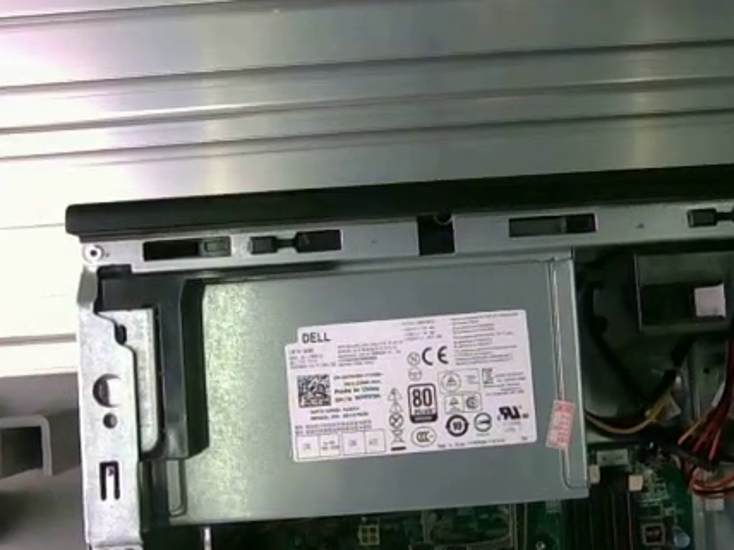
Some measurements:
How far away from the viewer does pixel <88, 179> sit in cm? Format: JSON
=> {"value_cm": 38.8}
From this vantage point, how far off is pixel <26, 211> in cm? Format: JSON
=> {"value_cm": 38.8}
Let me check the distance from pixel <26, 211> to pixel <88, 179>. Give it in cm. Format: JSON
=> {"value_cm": 3.9}
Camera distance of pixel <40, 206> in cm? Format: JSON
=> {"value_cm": 38.8}
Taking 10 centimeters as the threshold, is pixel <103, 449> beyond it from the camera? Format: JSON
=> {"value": true}
